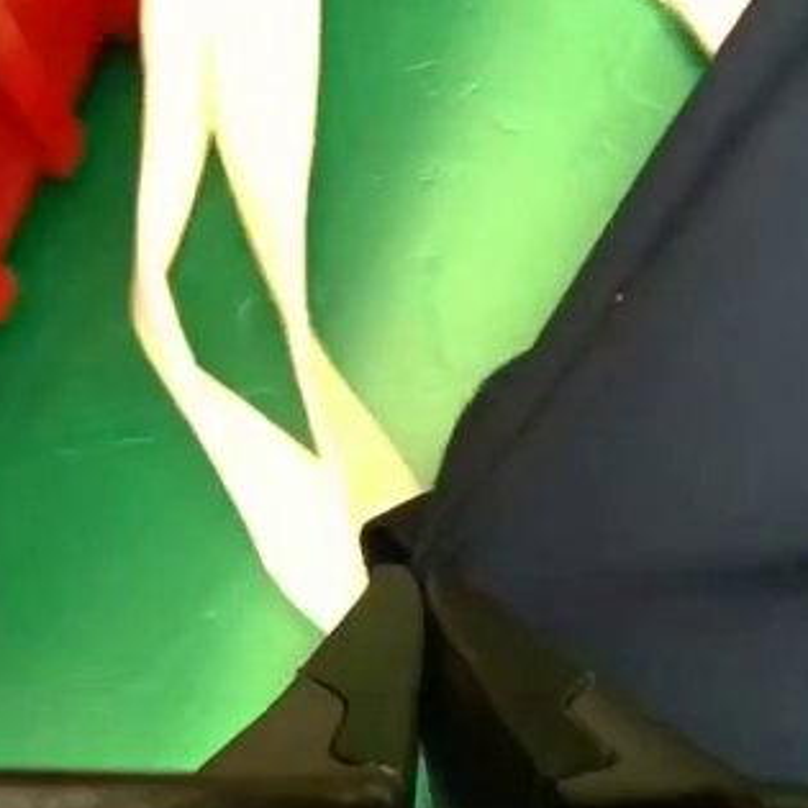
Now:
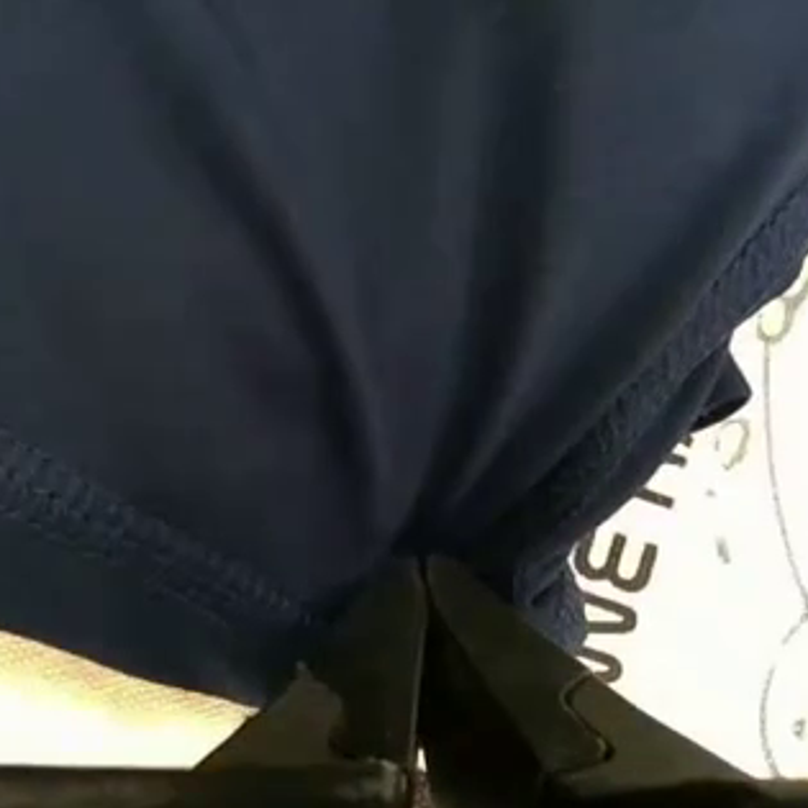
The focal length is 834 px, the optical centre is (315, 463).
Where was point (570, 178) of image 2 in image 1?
out of view
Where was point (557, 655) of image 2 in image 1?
on the gripper
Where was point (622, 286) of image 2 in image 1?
out of view
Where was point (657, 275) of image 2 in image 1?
out of view
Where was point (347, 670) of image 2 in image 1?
on the gripper
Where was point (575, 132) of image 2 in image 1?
out of view
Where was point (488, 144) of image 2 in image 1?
out of view
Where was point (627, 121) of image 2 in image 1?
out of view
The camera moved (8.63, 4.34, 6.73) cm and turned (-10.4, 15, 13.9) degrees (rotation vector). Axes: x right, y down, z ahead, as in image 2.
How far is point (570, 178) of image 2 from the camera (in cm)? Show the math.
In image 1: out of view, so can't triangulate
Estimated depth ≈ 10.7 cm
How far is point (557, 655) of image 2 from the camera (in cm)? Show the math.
In image 1: it moves with the camera, so can't triangulate
Estimated depth ≈ 7.7 cm
